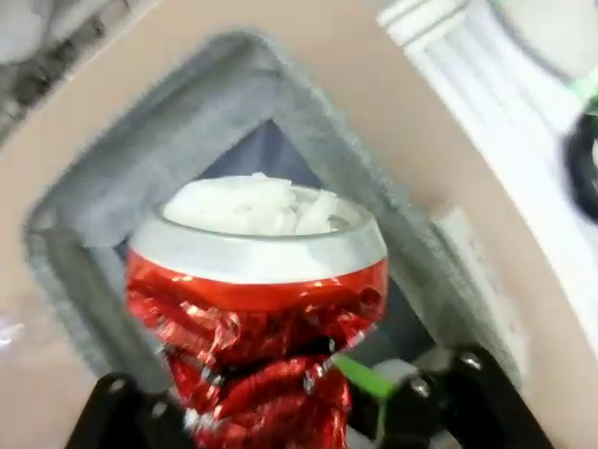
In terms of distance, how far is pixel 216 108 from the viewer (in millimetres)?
296

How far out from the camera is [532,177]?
40.9cm

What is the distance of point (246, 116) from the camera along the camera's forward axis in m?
0.301

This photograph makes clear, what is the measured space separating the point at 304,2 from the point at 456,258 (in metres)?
0.226

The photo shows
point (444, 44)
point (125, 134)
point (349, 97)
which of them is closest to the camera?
point (125, 134)

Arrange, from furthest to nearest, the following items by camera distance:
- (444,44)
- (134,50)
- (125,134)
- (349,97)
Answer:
(444,44) > (134,50) > (349,97) > (125,134)

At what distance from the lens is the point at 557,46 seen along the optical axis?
0.357m

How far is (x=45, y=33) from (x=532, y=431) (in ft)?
5.596

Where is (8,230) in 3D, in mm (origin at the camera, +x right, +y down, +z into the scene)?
(-284, 6, 354)

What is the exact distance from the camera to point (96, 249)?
317 millimetres

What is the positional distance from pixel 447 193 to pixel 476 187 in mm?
23

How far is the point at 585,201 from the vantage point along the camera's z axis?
0.394 meters

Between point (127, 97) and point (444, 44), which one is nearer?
point (127, 97)

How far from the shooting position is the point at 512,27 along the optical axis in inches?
15.38

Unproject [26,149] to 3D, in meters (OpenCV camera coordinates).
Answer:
(-0.261, -0.073, 0.351)

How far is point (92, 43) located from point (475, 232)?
4.578 feet

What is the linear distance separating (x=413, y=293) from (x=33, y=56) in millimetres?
1585

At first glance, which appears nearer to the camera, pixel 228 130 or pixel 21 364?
pixel 228 130

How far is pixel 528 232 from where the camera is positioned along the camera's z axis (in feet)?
0.925

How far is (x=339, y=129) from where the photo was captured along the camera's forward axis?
22.0cm

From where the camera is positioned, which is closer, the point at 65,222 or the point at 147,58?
the point at 65,222

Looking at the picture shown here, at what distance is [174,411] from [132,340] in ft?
0.744

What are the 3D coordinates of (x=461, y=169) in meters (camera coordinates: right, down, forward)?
(0.116, -0.039, 0.291)
